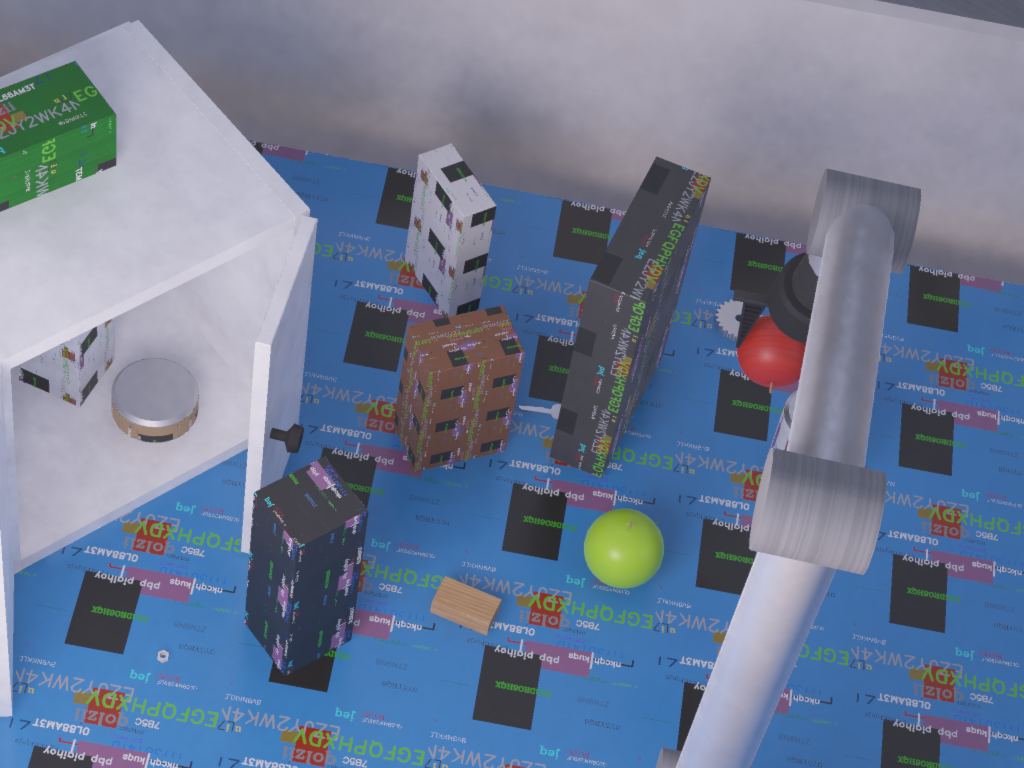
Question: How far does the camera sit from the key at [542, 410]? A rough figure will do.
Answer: Approximately 9 feet.

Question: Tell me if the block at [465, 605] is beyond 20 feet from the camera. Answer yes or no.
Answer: No

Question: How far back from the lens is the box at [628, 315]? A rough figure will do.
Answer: 8 feet.

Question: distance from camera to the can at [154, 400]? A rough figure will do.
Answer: About 8 feet.

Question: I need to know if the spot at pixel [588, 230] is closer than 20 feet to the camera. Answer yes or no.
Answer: Yes

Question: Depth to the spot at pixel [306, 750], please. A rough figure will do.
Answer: Depth: 8 feet.

